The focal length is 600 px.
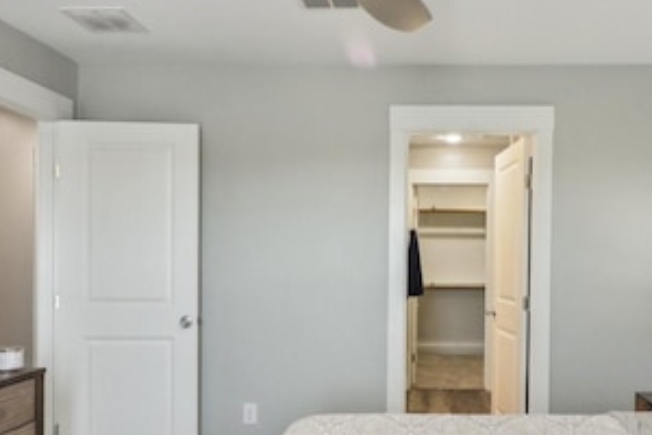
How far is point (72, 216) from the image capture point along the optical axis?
12.4ft

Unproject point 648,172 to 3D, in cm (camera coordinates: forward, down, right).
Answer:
(336, -28, 194)

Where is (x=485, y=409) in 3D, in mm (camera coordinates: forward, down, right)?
(5145, 1742, 1450)

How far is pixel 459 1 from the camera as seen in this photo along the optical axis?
276 centimetres

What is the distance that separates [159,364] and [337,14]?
2.20 m

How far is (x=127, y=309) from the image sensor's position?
12.2 ft

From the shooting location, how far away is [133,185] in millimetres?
3760

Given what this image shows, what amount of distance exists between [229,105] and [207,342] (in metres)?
1.45

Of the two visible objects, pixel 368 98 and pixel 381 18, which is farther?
pixel 368 98

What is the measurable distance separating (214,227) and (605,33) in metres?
2.48

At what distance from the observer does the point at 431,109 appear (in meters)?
3.62

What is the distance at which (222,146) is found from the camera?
153 inches

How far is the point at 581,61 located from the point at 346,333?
7.06 feet

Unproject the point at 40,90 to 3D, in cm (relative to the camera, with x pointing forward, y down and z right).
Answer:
(368, -66, -149)

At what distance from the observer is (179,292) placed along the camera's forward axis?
12.1ft

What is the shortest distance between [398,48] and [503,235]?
1.79m

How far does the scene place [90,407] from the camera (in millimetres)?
3724

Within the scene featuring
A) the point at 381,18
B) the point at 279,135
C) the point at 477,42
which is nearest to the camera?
the point at 381,18

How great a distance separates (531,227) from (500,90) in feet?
2.77

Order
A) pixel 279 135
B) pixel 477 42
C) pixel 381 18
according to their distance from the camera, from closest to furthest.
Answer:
pixel 381 18 < pixel 477 42 < pixel 279 135

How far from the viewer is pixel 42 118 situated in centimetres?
376

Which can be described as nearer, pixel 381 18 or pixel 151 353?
pixel 381 18
